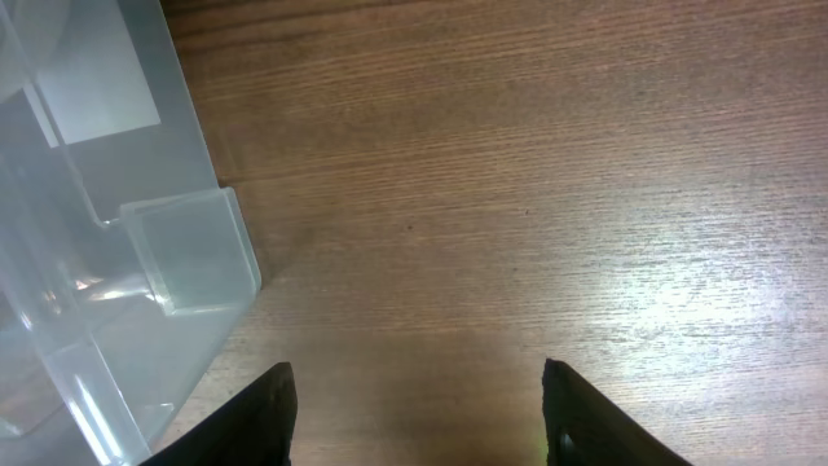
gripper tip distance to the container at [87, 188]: 25 cm.
